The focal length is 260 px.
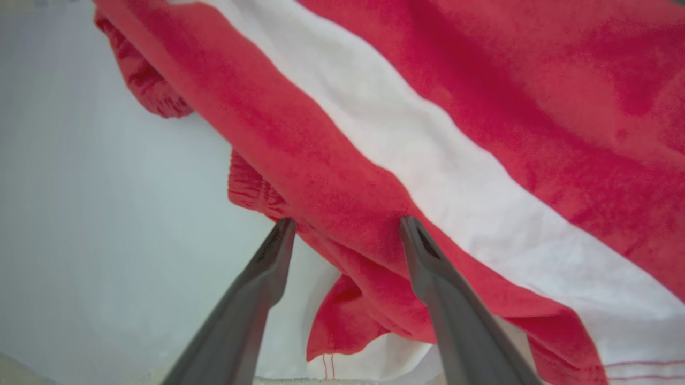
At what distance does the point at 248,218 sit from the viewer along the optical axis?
0.478 feet

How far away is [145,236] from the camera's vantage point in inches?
5.35

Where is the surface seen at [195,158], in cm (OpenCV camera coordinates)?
(-7.7, -2.4, 13.5)

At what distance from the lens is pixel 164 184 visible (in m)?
0.133

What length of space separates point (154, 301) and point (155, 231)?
0.045 meters

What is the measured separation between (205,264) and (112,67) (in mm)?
108

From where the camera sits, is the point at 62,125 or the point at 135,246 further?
the point at 135,246

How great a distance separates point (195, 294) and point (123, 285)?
0.125ft

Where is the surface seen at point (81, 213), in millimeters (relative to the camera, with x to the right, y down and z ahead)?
(-127, 5, 121)

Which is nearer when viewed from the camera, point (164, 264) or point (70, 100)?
point (70, 100)

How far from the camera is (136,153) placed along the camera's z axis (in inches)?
5.00

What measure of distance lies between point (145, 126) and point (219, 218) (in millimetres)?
58

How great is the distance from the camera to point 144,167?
12.9cm

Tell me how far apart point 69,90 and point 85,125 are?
17 millimetres

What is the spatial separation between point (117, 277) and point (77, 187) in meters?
0.053

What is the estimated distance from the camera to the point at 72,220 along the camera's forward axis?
0.120 meters

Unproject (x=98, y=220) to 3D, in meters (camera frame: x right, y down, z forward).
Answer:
(-0.123, 0.009, 0.126)

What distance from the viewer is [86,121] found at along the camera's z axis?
0.384 feet

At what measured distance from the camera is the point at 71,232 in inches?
4.77

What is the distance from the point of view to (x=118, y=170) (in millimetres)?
126
